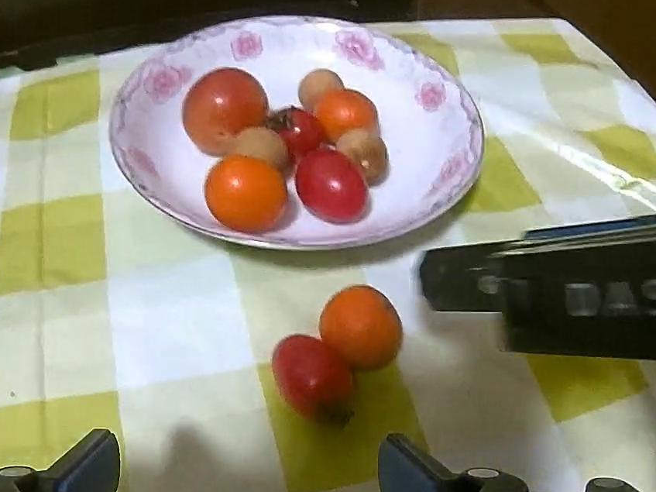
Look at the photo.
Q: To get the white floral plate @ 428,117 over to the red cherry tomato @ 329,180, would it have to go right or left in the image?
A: left
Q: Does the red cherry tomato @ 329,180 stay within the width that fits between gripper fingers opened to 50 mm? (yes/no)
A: yes
